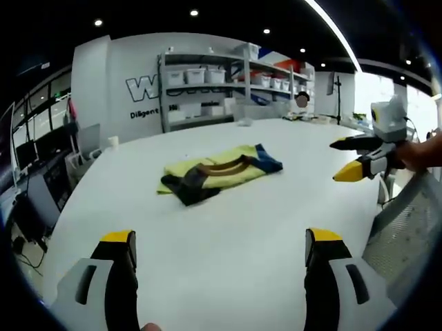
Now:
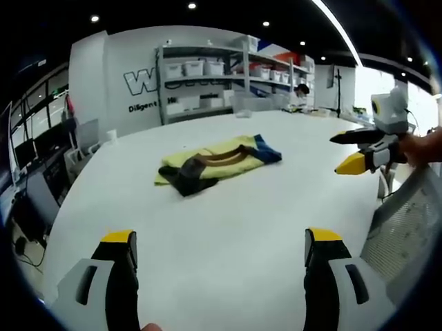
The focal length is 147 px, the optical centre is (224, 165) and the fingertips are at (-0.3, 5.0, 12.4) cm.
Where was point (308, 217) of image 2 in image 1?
[308, 223]
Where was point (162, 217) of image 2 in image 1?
[165, 225]
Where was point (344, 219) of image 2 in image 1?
[344, 225]
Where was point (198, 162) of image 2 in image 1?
[200, 172]
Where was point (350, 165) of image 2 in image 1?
[348, 172]
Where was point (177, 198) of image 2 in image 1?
[179, 207]
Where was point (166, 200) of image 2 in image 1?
[168, 208]
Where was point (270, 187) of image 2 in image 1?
[271, 197]
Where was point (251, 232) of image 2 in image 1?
[252, 240]
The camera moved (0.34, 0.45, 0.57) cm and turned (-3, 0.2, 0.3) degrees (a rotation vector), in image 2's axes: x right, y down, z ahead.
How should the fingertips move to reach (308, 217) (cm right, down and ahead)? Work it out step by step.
Same point in image 1: (308, 223)
Lens distortion: too large to triangulate
Depth ≈ 20.9 cm
Right of the camera ≈ 14.3 cm
Down from the camera ≈ 8.9 cm
From the fingertips = (right, down, depth) - fingertips = (14.3, 8.9, 20.9) - (-0.3, 5.0, 12.4) = (14.6, 3.9, 8.5) cm
Between the fingers? no
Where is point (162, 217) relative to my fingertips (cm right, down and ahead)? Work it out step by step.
Same point in image 1: (165, 225)
Lens distortion: too large to triangulate
Depth ≈ 23.1 cm
Right of the camera ≈ -10.8 cm
Down from the camera ≈ 9.2 cm
From the fingertips = (right, down, depth) - fingertips = (-10.8, 9.2, 23.1) - (-0.3, 5.0, 12.4) = (-10.5, 4.2, 10.7) cm
Between the fingers? no
